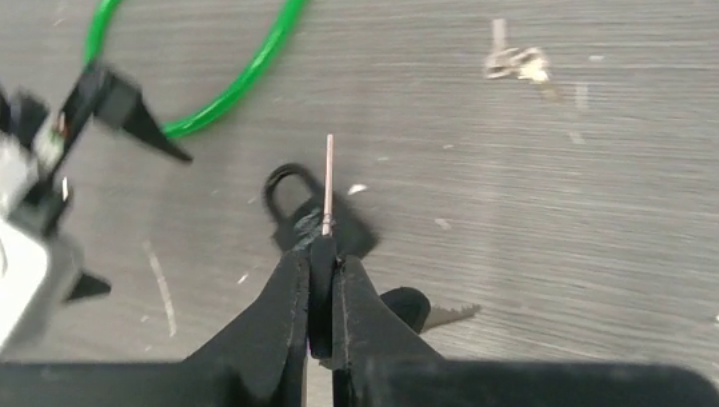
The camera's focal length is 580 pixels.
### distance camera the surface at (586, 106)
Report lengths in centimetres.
approx. 35.3 centimetres

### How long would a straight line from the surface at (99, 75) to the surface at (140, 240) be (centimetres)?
approx. 24.5 centimetres

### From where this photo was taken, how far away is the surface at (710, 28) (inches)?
approx. 13.2 inches

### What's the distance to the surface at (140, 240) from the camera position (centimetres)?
approx. 45.5 centimetres

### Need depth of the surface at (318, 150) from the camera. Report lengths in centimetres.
approx. 41.2 centimetres

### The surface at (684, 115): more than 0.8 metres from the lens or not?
no

